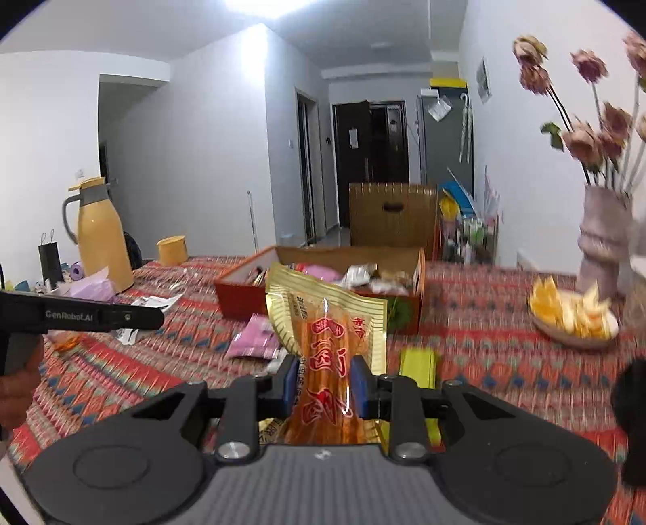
lens-to-yellow thermos jug located at (101, 238) distance:
0.592 m
the surface at (256, 308) z-depth:
0.464 m
the box located at (242, 295) camera depth:
0.460 m
proximity winner the surface at (471, 374) vs the surface at (473, 151):
The surface at (471, 374)
the surface at (316, 163) rearward offset from the surface at (546, 318):
3.660 m
greater camera distance (the surface at (139, 147), the pink packet located at (254, 337)):
The surface at (139, 147)
distance from camera to the surface at (456, 73):
2.633 m
